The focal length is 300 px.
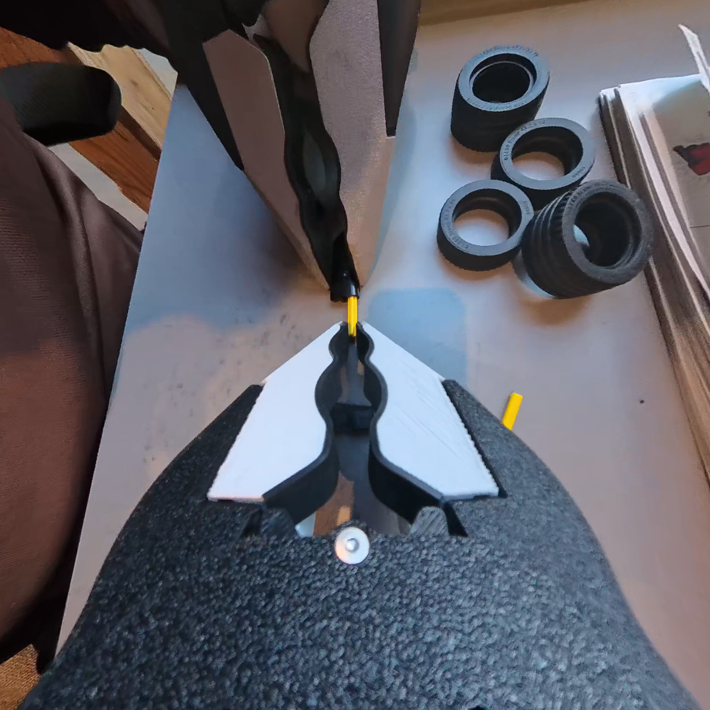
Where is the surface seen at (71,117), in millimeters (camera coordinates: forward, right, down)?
(272, -259, -217)

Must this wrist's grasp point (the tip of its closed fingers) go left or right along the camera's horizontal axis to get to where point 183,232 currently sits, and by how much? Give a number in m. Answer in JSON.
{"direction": "left", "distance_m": 0.109}

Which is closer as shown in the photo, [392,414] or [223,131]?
[392,414]

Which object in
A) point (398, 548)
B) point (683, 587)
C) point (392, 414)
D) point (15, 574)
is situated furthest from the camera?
point (15, 574)

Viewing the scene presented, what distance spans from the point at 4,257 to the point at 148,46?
8.15 inches

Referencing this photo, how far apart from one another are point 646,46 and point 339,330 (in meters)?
0.230

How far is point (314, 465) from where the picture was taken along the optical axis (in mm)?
69

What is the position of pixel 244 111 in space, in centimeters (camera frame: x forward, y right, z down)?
(11.8, -4.4, -9.7)

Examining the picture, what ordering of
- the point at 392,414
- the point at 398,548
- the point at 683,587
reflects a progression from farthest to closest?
the point at 683,587, the point at 392,414, the point at 398,548

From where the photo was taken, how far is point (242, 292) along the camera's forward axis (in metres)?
0.172

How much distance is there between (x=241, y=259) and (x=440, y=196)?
120 mm

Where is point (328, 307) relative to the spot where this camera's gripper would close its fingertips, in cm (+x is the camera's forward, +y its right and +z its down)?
(0.8, -1.4, -1.2)

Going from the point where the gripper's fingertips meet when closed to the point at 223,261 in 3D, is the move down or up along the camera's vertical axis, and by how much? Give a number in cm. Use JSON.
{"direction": "up", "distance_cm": 4.2}

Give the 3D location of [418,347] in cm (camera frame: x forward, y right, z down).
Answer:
(14.7, 3.1, -0.4)

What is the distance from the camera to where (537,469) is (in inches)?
2.74

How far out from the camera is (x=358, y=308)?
0.517 ft

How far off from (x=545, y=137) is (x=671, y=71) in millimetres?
79

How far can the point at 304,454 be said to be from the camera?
0.072 meters

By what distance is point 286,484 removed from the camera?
0.065 meters

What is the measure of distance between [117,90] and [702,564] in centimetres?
52.4

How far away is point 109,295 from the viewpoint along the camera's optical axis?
7.38 inches

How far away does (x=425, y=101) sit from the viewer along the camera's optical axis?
0.588 ft

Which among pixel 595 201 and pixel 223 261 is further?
pixel 223 261

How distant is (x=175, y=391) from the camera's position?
0.542 feet

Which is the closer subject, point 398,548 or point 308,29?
point 398,548

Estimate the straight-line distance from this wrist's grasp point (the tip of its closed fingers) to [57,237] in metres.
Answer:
0.174

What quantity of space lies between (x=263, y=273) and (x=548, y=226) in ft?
0.462
